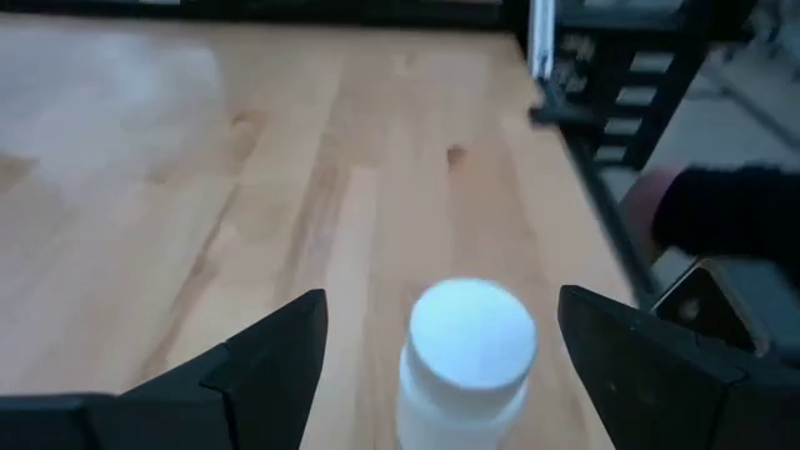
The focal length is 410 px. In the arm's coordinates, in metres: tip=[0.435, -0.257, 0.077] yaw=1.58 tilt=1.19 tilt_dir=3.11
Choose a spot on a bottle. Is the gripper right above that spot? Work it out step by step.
Bottle: at (469, 363)
Spot straight below the gripper: (436, 318)
Offset right in the image ≈ 0.008 m
Offset up in the image ≈ -0.014 m
Image right, in the arm's axes = (cos(yaw), sin(yaw)) = (cos(1.58), sin(1.58)) = (-0.009, 1.000)
Image up, in the arm's axes = (-sin(yaw), cos(yaw)) = (-1.000, -0.009)
Move = offset right × image right + offset up × image up = 0.008 × (-0.009, 1.000) + (-0.014) × (-1.000, -0.009) = (0.014, 0.008) m
New position = tip + move = (0.435, -0.257) + (0.014, 0.008) = (0.449, -0.249) m
Distance to move = √(0.014² + 0.008²) = 0.016 m
Lined up (within 0.02 m)? 0.016 < 0.02, so yes
